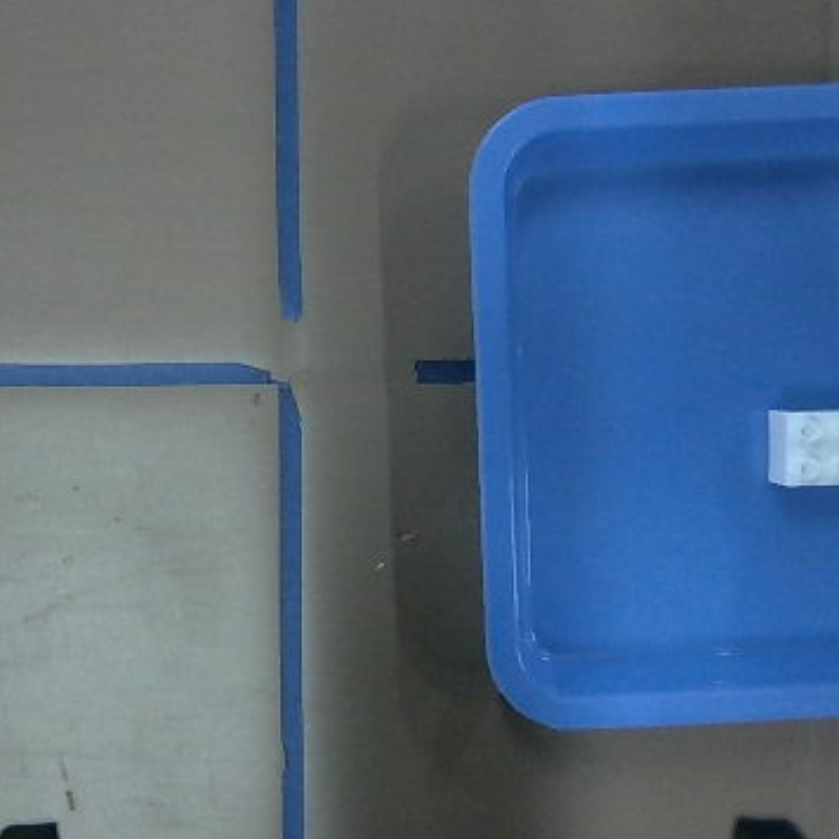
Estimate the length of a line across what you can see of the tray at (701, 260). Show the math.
True size ≈ 26.6 cm
Edges: (765, 87), (788, 716)
Size in pixels = √((788 − 765)² + (716 − 87)²) = 629 px
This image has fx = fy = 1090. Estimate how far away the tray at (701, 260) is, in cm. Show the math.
Depth = focal length × true size ÷ size in pixels = 1090 × 26.6 ÷ 629 = 46.1 cm
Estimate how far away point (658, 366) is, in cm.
48.8
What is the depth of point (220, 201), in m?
0.484
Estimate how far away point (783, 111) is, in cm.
44.9
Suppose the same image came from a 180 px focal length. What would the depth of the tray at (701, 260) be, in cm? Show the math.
Depth = focal length × true size ÷ size in pixels = 180 × 26.6 ÷ 629 = 7.6 cm
